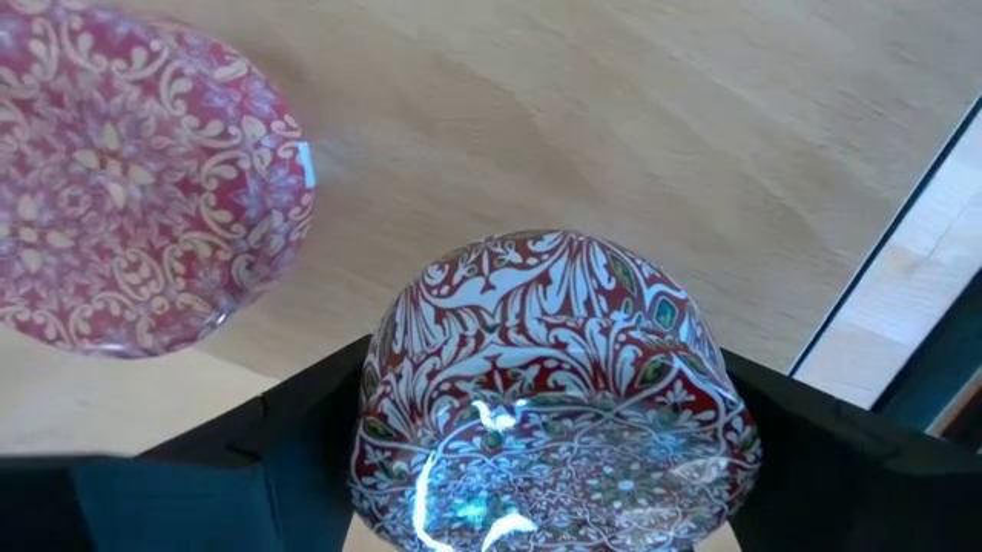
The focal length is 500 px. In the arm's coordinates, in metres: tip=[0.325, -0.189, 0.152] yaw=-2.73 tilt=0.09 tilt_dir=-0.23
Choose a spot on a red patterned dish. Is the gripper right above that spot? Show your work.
Red patterned dish: at (557, 434)
Spot straight below the gripper: (536, 357)
Gap right in the picture: about 0.003 m
Gap up in the picture: about 0.007 m (measured parallel to the ground, though from here the point appears below the landing spot)
Picture right, in the arm's axes = (cos(yaw), sin(yaw)) = (cos(-2.73), sin(-2.73)) = (-0.916, -0.400)
Picture up, in the arm's axes = (-sin(yaw), cos(yaw)) = (0.400, -0.916)
Move = gap right * picture right + gap up * picture up = 0.003 * (-0.916, -0.400) + 0.007 * (0.400, -0.916) = (0.000, -0.008) m
New position = tip + move = (0.325, -0.189) + (0.000, -0.008) = (0.325, -0.197) m
Length of the move = sqrt(0.000^2 + (-0.008)^2) = 0.008 m
Lined up (within 0.02 m)? 0.008 < 0.02, so yes
